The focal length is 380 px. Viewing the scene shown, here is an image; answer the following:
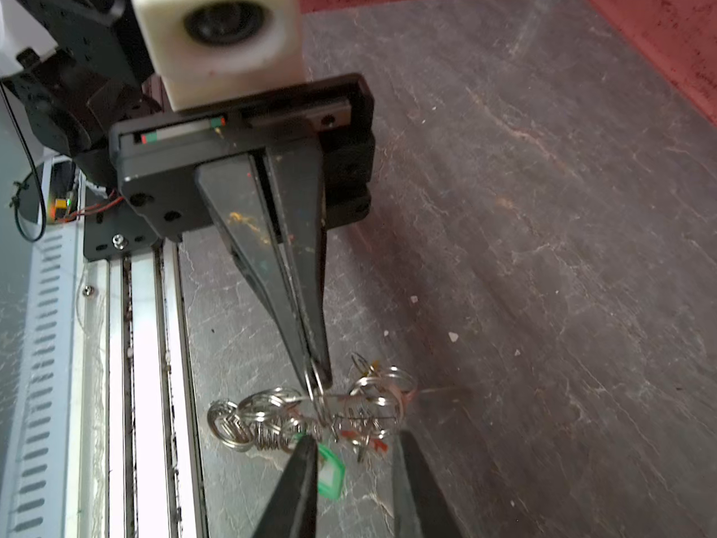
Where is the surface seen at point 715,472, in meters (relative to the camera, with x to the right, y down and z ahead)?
(0.293, 0.155, 0.333)

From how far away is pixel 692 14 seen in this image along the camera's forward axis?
21.05 inches

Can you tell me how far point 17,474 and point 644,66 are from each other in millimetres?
862

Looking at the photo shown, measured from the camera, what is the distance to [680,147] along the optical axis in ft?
1.635

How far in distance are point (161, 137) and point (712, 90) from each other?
72.8 centimetres

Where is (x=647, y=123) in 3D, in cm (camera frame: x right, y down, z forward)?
(39.2, -18.6, 51.4)

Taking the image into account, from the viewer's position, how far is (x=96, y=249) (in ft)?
1.204

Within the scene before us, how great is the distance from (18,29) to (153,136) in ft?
0.738

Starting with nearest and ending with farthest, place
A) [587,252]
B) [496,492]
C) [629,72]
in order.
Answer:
[496,492]
[587,252]
[629,72]

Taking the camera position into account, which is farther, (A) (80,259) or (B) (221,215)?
(A) (80,259)

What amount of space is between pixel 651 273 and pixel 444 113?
28.9cm

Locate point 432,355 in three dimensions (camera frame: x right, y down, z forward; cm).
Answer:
(6.7, 7.2, 35.5)

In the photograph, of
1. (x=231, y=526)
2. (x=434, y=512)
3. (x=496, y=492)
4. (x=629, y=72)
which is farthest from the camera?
(x=629, y=72)

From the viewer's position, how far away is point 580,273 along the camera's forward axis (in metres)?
0.405

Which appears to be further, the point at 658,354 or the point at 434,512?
the point at 658,354

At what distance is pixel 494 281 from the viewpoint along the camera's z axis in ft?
1.288

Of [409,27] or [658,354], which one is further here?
[409,27]

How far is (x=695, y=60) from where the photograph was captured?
0.547m

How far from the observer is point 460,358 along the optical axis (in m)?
0.356

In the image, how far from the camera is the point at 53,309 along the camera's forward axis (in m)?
0.344

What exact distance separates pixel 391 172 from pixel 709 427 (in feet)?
1.204

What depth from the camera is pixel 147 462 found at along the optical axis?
0.303 m

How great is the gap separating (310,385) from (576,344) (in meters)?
0.330
